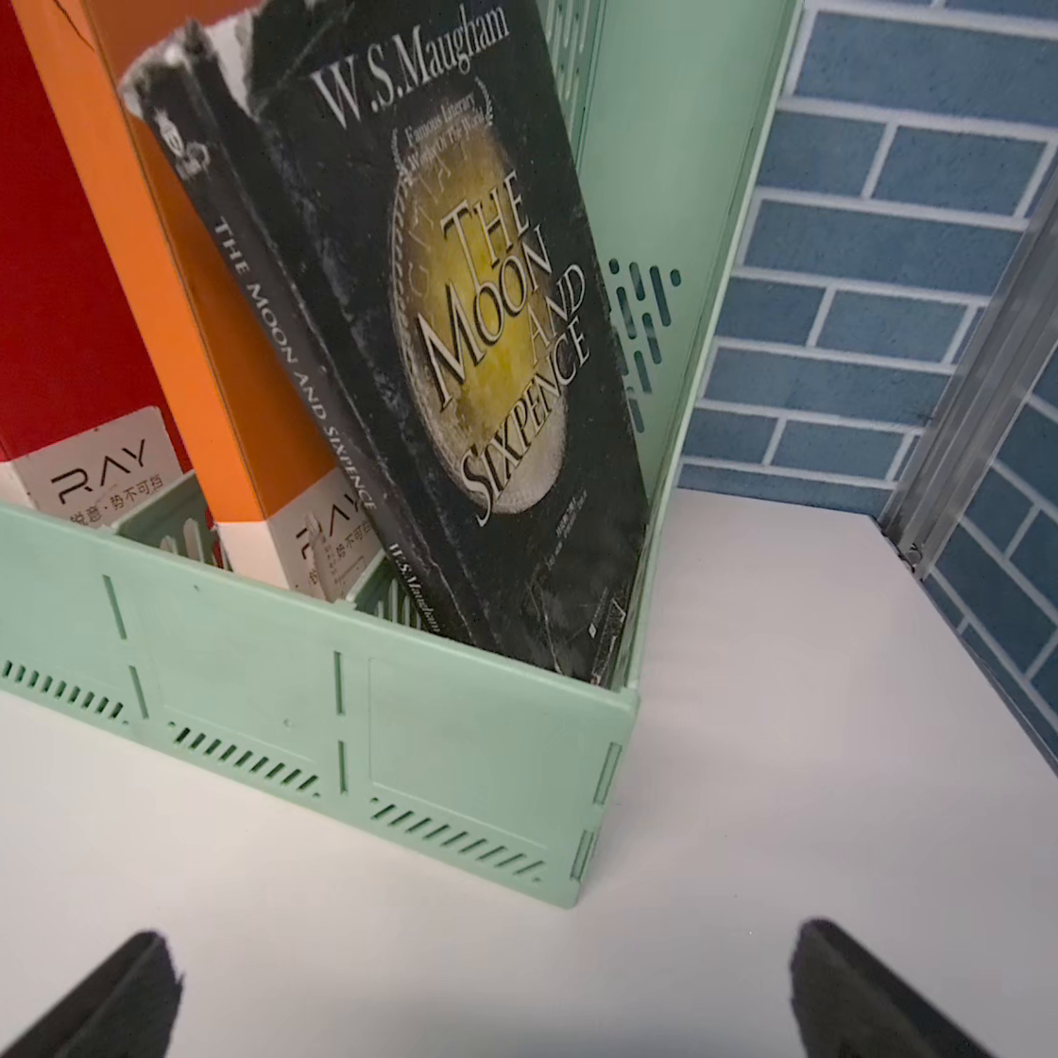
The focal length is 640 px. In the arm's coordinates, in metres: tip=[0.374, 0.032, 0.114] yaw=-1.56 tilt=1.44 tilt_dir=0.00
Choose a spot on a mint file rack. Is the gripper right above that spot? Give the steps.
Mint file rack: pixel (453, 749)
Going straight down, the gripper lands: below the image
Error right in the image ≈ 0.000 m
Error up in the image ≈ 0.081 m
Image right, in the arm's axes = (cos(yaw), sin(yaw)) = (cos(-1.56), sin(-1.56)) = (0.011, -1.000)
Image up, in the arm's axes = (-sin(yaw), cos(yaw)) = (1.000, 0.011)
Move = error right * image right + error up * image up = 0.000 * (0.011, -1.000) + 0.081 * (1.000, 0.011) = (0.081, 0.001) m
Target = tip + move = (0.374, 0.032) + (0.081, 0.001) = (0.455, 0.033) m
Length of the move = sqrt(0.081^2 + 0.001^2) = 0.081 m
Lined up (within 0.02 m)? 0.081 >= 0.02, so no
